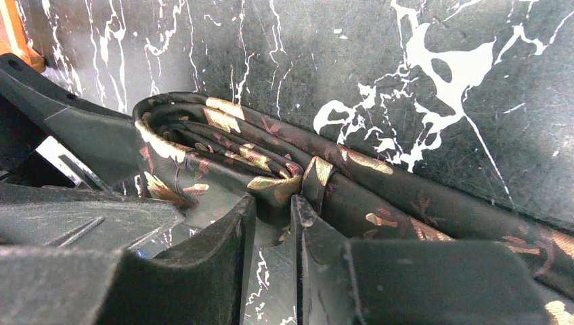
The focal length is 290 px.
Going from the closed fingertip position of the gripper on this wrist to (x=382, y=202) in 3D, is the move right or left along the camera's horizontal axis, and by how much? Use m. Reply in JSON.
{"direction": "right", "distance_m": 0.048}

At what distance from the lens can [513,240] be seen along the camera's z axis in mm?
104

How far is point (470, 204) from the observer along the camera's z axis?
0.109 m

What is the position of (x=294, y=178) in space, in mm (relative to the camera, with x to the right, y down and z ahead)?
(3, 6, 139)

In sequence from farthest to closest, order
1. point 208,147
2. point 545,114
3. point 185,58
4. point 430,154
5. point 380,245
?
point 185,58, point 208,147, point 430,154, point 545,114, point 380,245

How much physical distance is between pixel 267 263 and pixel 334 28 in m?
0.157

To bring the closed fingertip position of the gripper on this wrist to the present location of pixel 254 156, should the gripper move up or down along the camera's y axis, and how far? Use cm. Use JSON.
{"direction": "up", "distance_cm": 2.2}

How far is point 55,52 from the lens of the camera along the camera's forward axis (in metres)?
0.308

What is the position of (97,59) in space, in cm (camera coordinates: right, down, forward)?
(-16.8, -9.3, 25.6)

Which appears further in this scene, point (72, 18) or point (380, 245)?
point (72, 18)

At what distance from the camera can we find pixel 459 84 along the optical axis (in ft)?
0.326

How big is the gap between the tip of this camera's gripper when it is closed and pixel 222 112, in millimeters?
59

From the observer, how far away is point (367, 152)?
13.0 centimetres

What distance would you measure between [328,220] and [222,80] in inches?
3.89

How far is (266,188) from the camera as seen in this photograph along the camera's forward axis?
0.446 feet

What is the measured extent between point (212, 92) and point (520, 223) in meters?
0.162

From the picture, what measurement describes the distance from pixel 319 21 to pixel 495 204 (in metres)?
0.098

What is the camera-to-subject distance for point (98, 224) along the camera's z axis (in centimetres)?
13.5

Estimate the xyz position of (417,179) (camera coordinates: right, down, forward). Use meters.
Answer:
(0.052, 0.005, 0.118)

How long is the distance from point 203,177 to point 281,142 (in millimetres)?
42

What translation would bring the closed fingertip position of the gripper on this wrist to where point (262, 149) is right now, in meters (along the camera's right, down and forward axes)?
(-0.005, -0.026, 0.002)

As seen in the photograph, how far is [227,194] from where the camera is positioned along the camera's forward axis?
0.465 ft

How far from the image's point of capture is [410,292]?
0.031 meters

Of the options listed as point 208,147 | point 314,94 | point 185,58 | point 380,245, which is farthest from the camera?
point 185,58

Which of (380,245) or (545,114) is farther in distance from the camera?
(545,114)

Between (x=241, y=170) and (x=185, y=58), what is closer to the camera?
(x=241, y=170)

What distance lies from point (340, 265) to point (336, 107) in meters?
0.100
